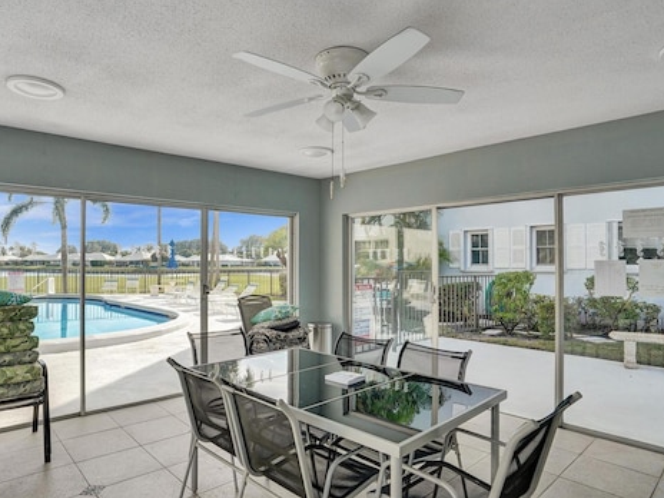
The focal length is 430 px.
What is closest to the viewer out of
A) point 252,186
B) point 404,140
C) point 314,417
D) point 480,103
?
point 314,417

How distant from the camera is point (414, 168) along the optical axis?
5083mm

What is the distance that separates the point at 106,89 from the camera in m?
2.81

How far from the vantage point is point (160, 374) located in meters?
4.61

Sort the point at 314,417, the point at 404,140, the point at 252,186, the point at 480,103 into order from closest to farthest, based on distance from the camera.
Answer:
the point at 314,417, the point at 480,103, the point at 404,140, the point at 252,186

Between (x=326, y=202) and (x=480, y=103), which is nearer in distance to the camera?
(x=480, y=103)

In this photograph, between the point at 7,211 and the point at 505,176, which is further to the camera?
the point at 505,176

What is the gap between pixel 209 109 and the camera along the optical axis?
3.23 metres

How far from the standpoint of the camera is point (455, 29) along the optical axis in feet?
7.11

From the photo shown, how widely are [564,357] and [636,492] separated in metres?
1.30

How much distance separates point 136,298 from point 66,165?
4.81 ft

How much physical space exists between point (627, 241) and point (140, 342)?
4.63 metres

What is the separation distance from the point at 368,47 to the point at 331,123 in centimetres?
52

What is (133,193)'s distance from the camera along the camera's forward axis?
4.32 m

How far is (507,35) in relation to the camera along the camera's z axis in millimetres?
2238

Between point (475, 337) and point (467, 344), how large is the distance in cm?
13

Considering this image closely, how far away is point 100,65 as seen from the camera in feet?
8.08

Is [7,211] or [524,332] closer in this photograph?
[7,211]

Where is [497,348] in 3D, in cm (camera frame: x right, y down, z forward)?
(167, 101, 447)

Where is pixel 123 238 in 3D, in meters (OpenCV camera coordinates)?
(-2.14, -0.11, 4.31)

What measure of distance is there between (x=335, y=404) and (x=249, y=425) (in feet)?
1.48

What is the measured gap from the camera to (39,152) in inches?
146

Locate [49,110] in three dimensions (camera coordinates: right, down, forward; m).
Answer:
(-2.15, -1.05, 3.18)
